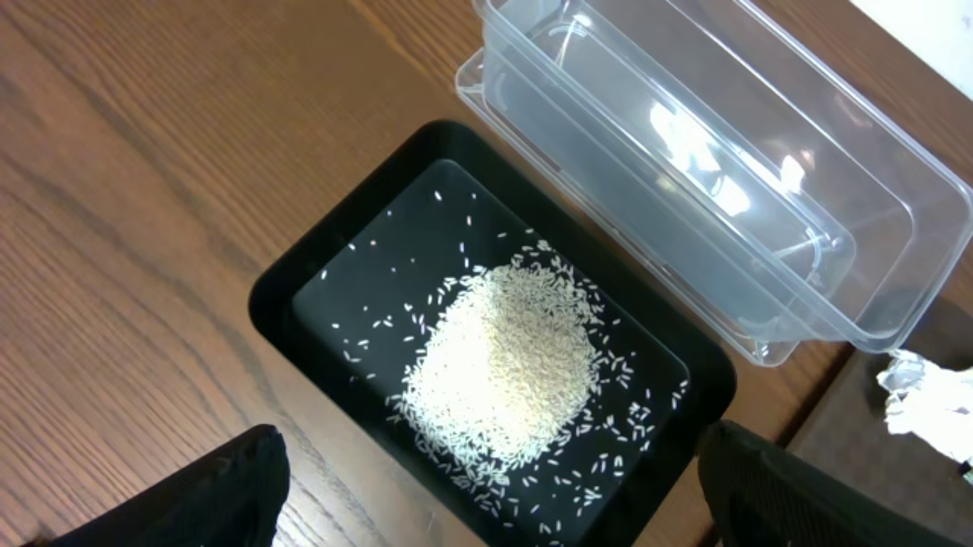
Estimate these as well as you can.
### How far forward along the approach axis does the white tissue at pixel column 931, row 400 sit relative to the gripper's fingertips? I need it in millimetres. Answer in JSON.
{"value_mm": 199}

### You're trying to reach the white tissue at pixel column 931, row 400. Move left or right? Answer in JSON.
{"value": "right"}

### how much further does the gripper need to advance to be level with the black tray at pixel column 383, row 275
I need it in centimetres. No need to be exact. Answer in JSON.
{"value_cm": 24}

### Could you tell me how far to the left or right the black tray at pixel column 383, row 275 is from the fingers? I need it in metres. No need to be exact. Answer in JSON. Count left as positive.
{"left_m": 0.07}

